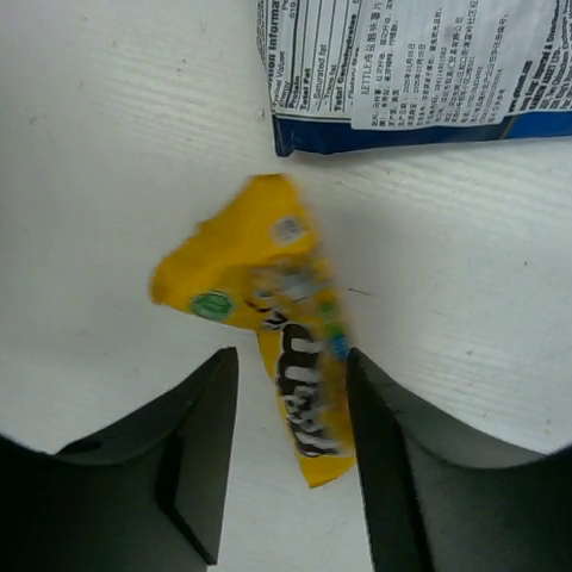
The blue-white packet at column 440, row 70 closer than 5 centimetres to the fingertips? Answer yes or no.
No
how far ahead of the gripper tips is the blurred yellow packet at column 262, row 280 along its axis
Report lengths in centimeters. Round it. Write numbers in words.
One centimetre
